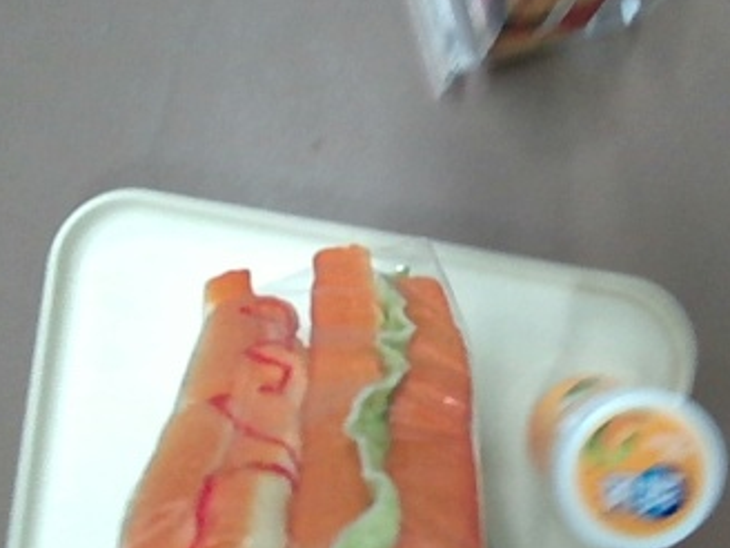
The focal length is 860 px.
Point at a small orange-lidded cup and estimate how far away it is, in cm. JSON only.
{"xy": [628, 471], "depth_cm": 28.3}
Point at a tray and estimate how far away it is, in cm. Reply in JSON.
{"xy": [101, 357], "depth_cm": 36.1}
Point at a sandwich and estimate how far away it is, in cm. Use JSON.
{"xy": [301, 491], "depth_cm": 11.3}
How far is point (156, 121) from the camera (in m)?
0.353
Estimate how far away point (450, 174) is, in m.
0.357
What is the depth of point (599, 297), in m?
0.361
